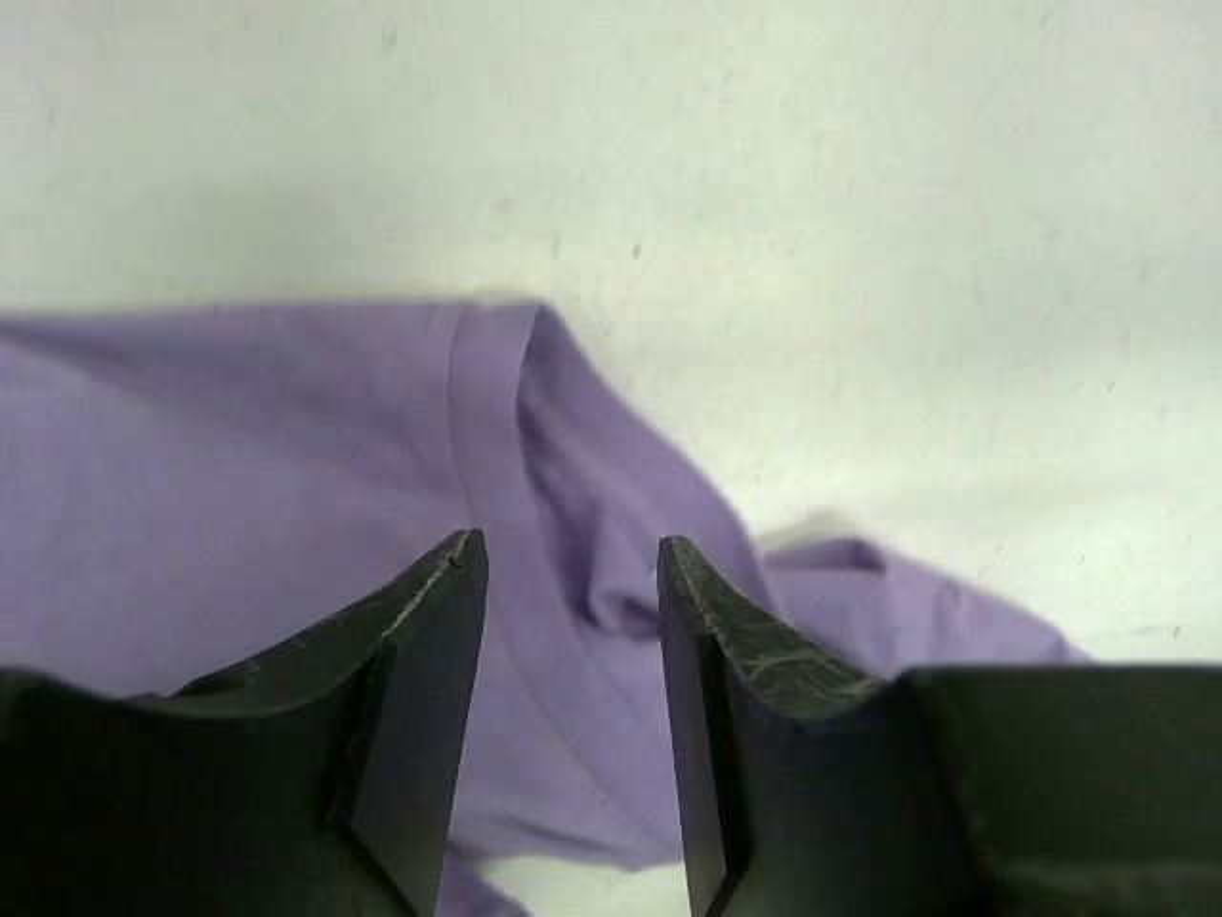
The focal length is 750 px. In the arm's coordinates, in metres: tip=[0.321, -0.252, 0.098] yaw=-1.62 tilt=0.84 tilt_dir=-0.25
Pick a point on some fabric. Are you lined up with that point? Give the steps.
Fabric: at (218, 472)
Spot straight below the gripper: (522, 503)
Error right in the image: about -0.088 m
Error up in the image: about 0.011 m
Image right, in the arm's axes = (cos(yaw), sin(yaw)) = (cos(-1.62), sin(-1.62)) = (-0.049, -0.999)
Image up, in the arm's axes = (-sin(yaw), cos(yaw)) = (0.999, -0.049)
Move = error right * image right + error up * image up = -0.088 * (-0.049, -0.999) + 0.011 * (0.999, -0.049) = (0.015, 0.087) m
New position = tip + move = (0.321, -0.252) + (0.015, 0.087) = (0.336, -0.165) m
Distance to move = sqrt(0.015^2 + 0.087^2) = 0.088 m
Lined up (within 0.02 m)? 0.088 >= 0.02, so no
